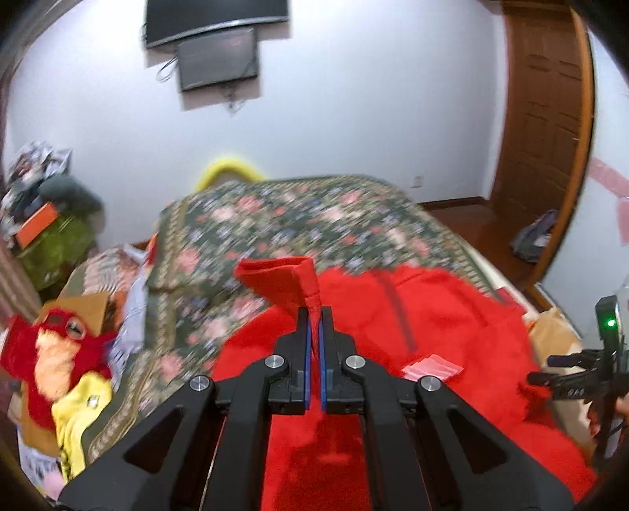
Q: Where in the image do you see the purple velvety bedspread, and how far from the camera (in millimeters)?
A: I can't find the purple velvety bedspread in this picture.
